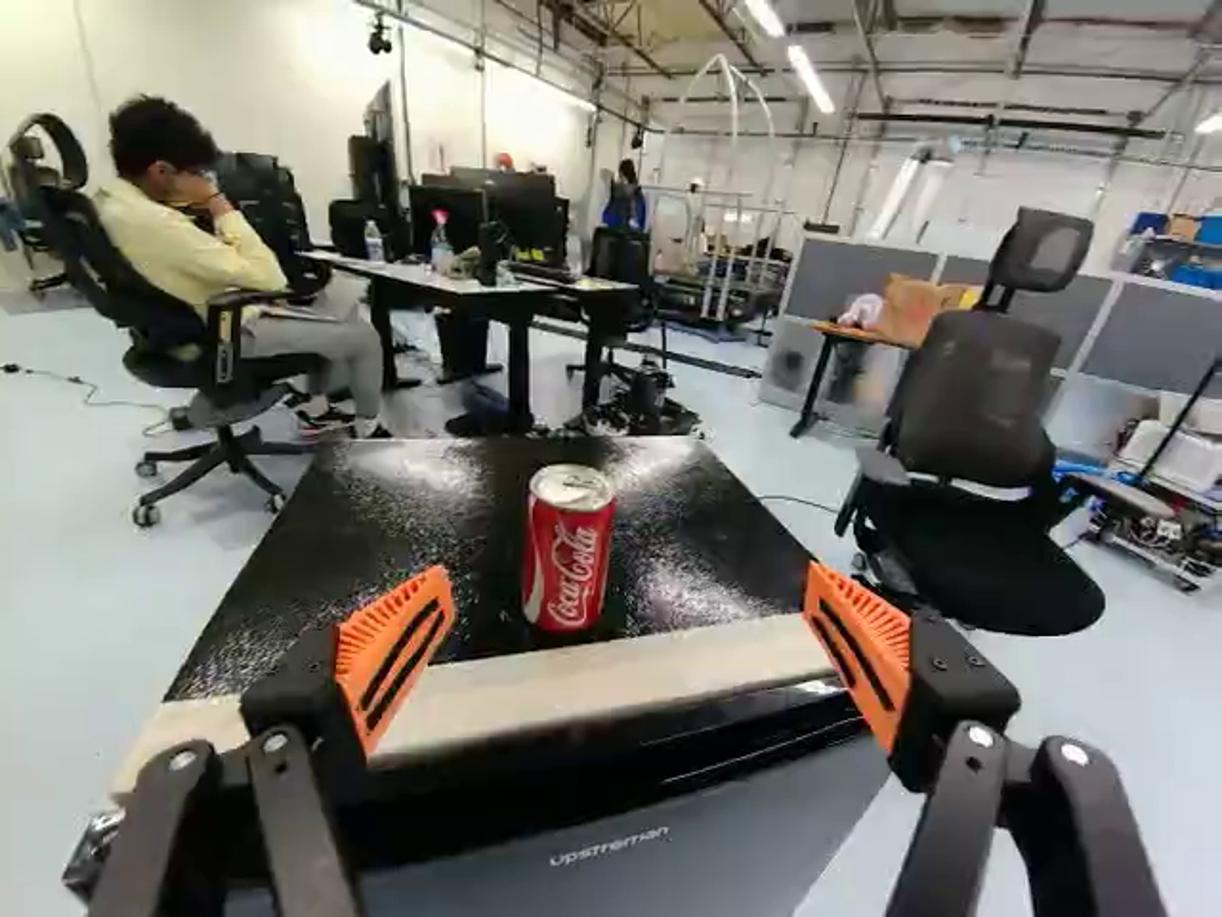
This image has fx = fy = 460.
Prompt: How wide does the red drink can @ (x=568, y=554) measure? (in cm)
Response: Maybe 5cm.

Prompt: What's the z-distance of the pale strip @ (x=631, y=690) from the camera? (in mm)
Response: 281mm from the camera.

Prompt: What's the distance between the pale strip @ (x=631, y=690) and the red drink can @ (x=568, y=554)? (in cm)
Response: About 9cm.

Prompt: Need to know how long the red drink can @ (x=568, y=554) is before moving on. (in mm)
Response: around 116mm

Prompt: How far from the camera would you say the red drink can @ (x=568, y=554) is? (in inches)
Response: I'd estimate 11in.

